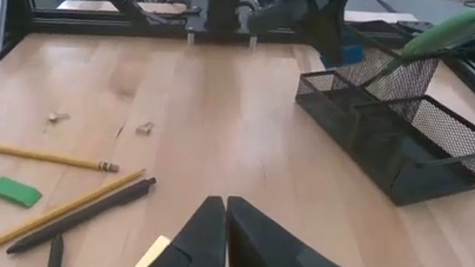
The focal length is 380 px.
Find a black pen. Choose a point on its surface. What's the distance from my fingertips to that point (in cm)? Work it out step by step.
Where the fingertips would meet: at (228, 218), depth ~ 10.9 cm
Black pen: at (136, 191), depth ~ 36.4 cm
Forward = object depth - fingertip depth = 36.4 - 10.9 = 25.5 cm
Right of the fingertips ~ -6.3 cm
Down from the fingertips ~ 1.7 cm
Straight-line distance = sqrt(forward**2 + right**2 + down**2) = sqrt(25.5**2 + (-6.3)**2 + 1.7**2) = 26.3 cm
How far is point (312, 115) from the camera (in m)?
0.479
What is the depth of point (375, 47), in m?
0.425
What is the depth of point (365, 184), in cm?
38.7
